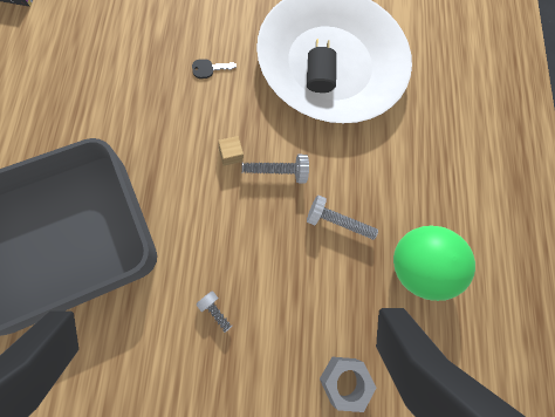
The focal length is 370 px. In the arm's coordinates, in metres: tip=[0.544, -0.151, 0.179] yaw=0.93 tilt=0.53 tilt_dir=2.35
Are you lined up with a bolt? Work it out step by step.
Bolt: at (213, 309)
Where the gripper would land: (225, 309)
Gap right in the picture: about -0.010 m
Gap up in the picture: about 0.000 m
Picture right, in the arm's axes = (cos(yaw), sin(yaw)) = (cos(0.93), sin(0.93)) = (0.598, 0.802)
Picture up, in the arm's axes = (-sin(yaw), cos(yaw)) = (-0.802, 0.598)
Move = gap right * picture right + gap up * picture up = -0.010 * (0.598, 0.802) + 0.000 * (-0.802, 0.598) = (-0.006, -0.008) m
Target = tip + move = (0.544, -0.151) + (-0.006, -0.008) = (0.538, -0.159) m
Length of the move = sqrt((-0.006)^2 + (-0.008)^2) = 0.010 m
Lined up (within 0.02 m)? 0.010 < 0.02, so yes
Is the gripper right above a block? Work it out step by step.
Block: at (231, 150)
Where the gripper would land: (225, 309)
Gap right in the picture: about 0.005 m
Gap up in the picture: about 0.149 m
Picture right, in the arm's axes = (cos(yaw), sin(yaw)) = (cos(0.93), sin(0.93)) = (0.598, 0.802)
Picture up, in the arm's axes = (-sin(yaw), cos(yaw)) = (-0.802, 0.598)
Move = gap right * picture right + gap up * picture up = 0.005 * (0.598, 0.802) + 0.149 * (-0.802, 0.598) = (-0.117, 0.093) m
Target = tip + move = (0.544, -0.151) + (-0.117, 0.093) = (0.427, -0.058) m
Length of the move = sqrt((-0.117)^2 + 0.093^2) = 0.149 m
Lined up (within 0.02 m)? 0.149 >= 0.02, so no
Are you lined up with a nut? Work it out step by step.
Nut: at (360, 390)
Where the gripper would land: (225, 309)
Gap right in the picture: about 0.118 m
Gap up in the picture: about -0.068 m
Picture right, in the arm's axes = (cos(yaw), sin(yaw)) = (cos(0.93), sin(0.93)) = (0.598, 0.802)
Picture up, in the arm's axes = (-sin(yaw), cos(yaw)) = (-0.802, 0.598)
Move = gap right * picture right + gap up * picture up = 0.118 * (0.598, 0.802) + (-0.068) * (-0.802, 0.598) = (0.125, 0.054) m
Target = tip + move = (0.544, -0.151) + (0.125, 0.054) = (0.669, -0.097) m
Length of the move = sqrt(0.125^2 + 0.054^2) = 0.136 m
Lined up (within 0.02 m)? 0.136 >= 0.02, so no
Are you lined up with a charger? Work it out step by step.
Charger: at (321, 69)
Where the gripper would land: (225, 309)
Gap right in the picture: about 0.097 m
Gap up in the picture: about 0.238 m
Picture right, in the arm's axes = (cos(yaw), sin(yaw)) = (cos(0.93), sin(0.93)) = (0.598, 0.802)
Picture up, in the arm's axes = (-sin(yaw), cos(yaw)) = (-0.802, 0.598)
Move = gap right * picture right + gap up * picture up = 0.097 * (0.598, 0.802) + 0.238 * (-0.802, 0.598) = (-0.133, 0.220) m
Target = tip + move = (0.544, -0.151) + (-0.133, 0.220) = (0.411, 0.069) m
Length of the move = sqrt((-0.133)^2 + 0.220^2) = 0.257 m
Lined up (within 0.02 m)? 0.257 >= 0.02, so no
